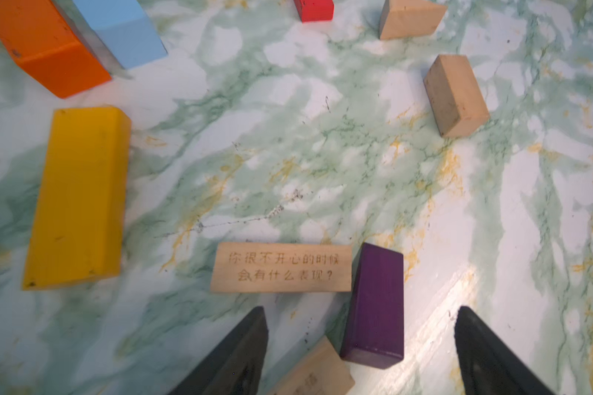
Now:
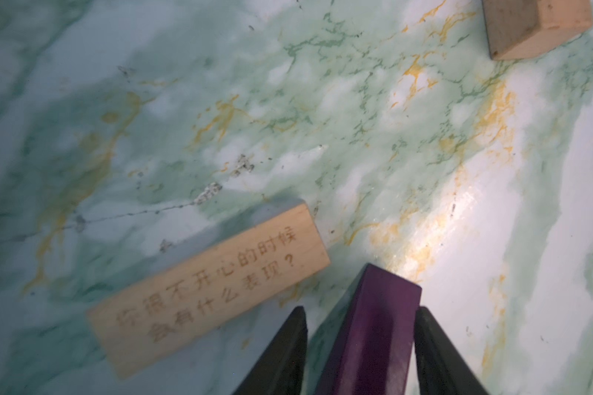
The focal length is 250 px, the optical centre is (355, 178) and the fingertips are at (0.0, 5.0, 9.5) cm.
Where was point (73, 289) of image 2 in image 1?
[190, 269]
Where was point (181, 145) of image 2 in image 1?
[262, 183]
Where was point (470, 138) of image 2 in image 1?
[434, 181]
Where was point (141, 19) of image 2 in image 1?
[247, 119]
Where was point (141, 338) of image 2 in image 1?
[234, 273]
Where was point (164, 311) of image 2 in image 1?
[253, 265]
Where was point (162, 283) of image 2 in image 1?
[260, 248]
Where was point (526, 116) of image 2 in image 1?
[468, 169]
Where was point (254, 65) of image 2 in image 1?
[304, 141]
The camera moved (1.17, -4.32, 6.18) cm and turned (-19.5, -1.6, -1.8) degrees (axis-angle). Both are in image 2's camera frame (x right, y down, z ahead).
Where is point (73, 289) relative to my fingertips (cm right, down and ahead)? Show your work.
In image 1: (190, 269)
Lens distortion: small
Corrected for the turn = (190, 269) rotated by (19.5, 1.6, 1.8) degrees = (208, 175)
Shift in x = 208 - 73 = 135 px
Pixels from centre = 208 - 355 = -147 px
Depth = (focal length * move right - pixels from centre * move ahead) / shift = (250 * 1.17 - (-147) * 6.18) / 135 = (292.5 - (-908.46)) / 135 = 1200.96 / 135 = 8.9 cm
Right of the camera ~ -10.1 cm
Down from the camera ~ 3.7 cm
From the fingertips = (right, down, depth) - fingertips = (-10.1, 3.7, 8.9) - (0.0, 5.0, 9.5) = (-10.1, -1.3, -0.6) cm
If I closed now, would that point be between the fingertips? no
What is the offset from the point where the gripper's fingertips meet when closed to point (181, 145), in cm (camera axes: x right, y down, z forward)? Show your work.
In image 1: (262, 183)
Lens distortion: small
Corrected for the turn = (262, 183) rotated by (19.5, 1.6, 1.8) degrees = (266, 92)
Shift in x = 266 - 181 = 85 px
Pixels from centre = 266 - 355 = -89 px
Depth = (focal length * move right - pixels from centre * move ahead) / shift = (250 * 1.17 - (-89) * 6.18) / 85 = (292.5 - (-550.02)) / 85 = 842.52 / 85 = 9.9 cm
Right of the camera = (x - centre x) * depth / focal length = (181 - 355) * 9.9 / 250 = -6.9 cm
Down from the camera = (y - centre y) * depth / focal length = (145 - 178) * 9.9 / 250 = -1.3 cm
From the fingertips = (right, down, depth) - fingertips = (-6.9, -1.3, 9.9) - (0.0, 5.0, 9.5) = (-6.9, -6.3, 0.4) cm
If I closed now, would that point be between the fingertips? no
